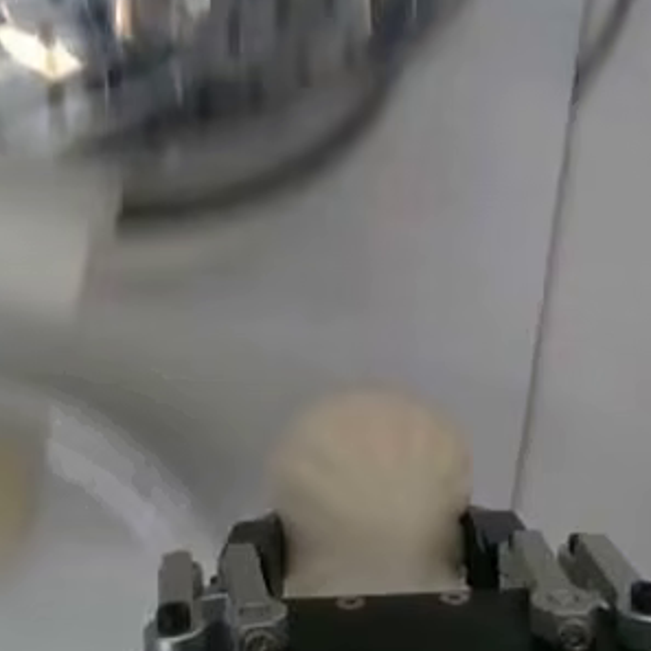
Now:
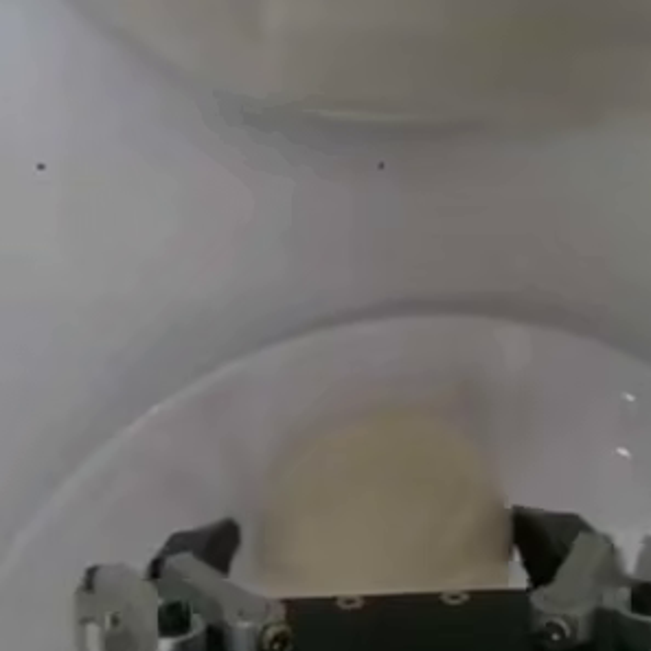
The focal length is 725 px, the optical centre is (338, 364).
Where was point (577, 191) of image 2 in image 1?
[141, 320]
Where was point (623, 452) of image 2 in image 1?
[122, 483]
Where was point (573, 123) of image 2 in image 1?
[150, 280]
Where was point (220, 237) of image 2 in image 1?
out of view
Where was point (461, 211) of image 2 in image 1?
[61, 313]
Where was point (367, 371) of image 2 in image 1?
out of view
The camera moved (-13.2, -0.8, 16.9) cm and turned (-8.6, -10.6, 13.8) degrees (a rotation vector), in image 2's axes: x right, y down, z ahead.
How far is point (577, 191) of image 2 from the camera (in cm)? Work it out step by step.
In image 1: (141, 320)
Lens distortion: small
Corrected for the turn = (141, 320) rotated by (8.6, 10.6, -13.8) degrees = (259, 245)
Disparity in x = 259 − 577 = -318 px
Pixels from centre = 259 − 338 = -79 px
Depth = (focal length × move right − pixels from centre × move ahead) ÷ disparity = (725 × (-13.2) − (-79) × 16.9) ÷ (-318) = (-9570 − (-1335.1)) ÷ (-318) = -8234.9 ÷ (-318) = 25.9 cm
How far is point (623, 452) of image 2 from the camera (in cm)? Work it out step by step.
In image 1: (122, 483)
Lens distortion: small
Corrected for the turn = (122, 483) rotated by (8.6, 10.6, -13.8) degrees = (283, 402)
Disparity in x = 283 − 623 = -340 px
Pixels from centre = 283 − 338 = -55 px
Depth = (focal length × move right − pixels from centre × move ahead) ÷ disparity = (725 × (-13.2) − (-55) × 16.9) ÷ (-340) = (-9570 − (-929.5)) ÷ (-340) = -8640.5 ÷ (-340) = 25.4 cm
